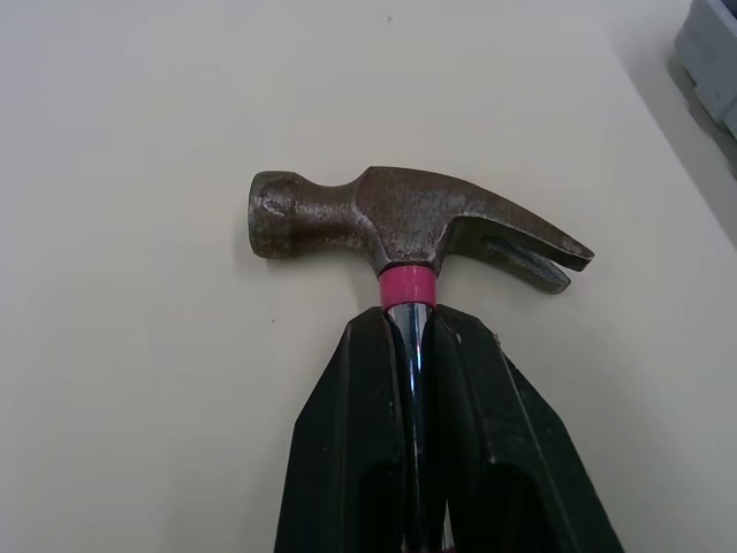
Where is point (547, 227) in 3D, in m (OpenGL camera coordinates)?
(0.039, 0.011, -0.100)

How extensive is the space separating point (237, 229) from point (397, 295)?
0.046 meters

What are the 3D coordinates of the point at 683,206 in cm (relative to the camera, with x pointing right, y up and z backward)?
(8.1, 1.9, -11.7)

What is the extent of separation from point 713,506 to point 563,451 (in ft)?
0.171

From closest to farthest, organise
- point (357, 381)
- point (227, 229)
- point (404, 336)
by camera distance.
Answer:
point (357, 381), point (404, 336), point (227, 229)

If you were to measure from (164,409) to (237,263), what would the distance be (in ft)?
0.119

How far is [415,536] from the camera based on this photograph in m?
0.071

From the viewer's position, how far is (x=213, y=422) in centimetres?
9.3

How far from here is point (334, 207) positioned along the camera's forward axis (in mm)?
101

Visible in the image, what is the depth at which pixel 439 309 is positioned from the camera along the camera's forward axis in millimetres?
95

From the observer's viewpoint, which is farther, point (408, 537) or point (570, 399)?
point (570, 399)

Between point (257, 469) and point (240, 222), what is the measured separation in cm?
5.9

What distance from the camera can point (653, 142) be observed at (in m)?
0.126

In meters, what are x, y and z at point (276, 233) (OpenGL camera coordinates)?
(-0.022, 0.010, -0.102)

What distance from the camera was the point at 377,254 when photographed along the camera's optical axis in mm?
99

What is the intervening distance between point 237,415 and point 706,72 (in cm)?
15.4

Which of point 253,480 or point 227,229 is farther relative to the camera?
point 227,229

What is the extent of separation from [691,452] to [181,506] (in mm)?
102

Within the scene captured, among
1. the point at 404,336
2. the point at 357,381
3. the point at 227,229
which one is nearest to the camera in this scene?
the point at 357,381

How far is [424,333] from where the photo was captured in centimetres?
9.0

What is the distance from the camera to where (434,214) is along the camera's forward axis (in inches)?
3.89

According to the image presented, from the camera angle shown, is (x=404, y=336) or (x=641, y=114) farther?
(x=641, y=114)

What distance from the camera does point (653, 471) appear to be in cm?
8.9
